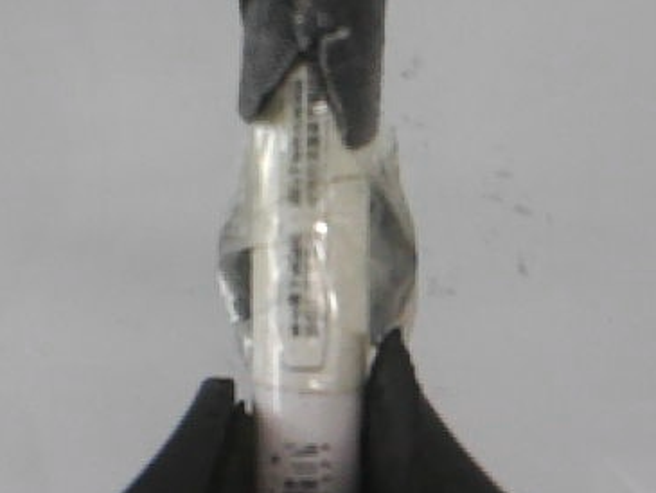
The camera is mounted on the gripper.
**Question:** What's the range from the camera to the point at (252, 80)?
**Answer:** Roughly 10.7 cm.

**Question:** Estimate the true distance between the point at (238, 268) and the point at (319, 484).
**Answer:** Around 2.8 cm, point to point.

**Question:** Find the distance between the point at (319, 484) and the camera.
**Answer:** Estimated at 10.2 cm.

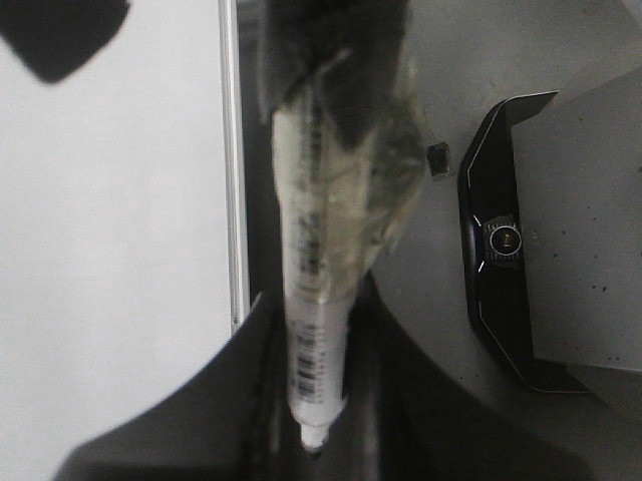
**Question:** What's the range from the camera to the point at (92, 322)?
**Answer:** Roughly 32.1 cm.

**Question:** Estimate the true distance between the point at (609, 136) and the point at (441, 153).
**Answer:** Around 47.1 cm, point to point.

**Question:** Find the distance between the point at (264, 317) and the camera.
**Answer:** Estimated at 9.9 cm.

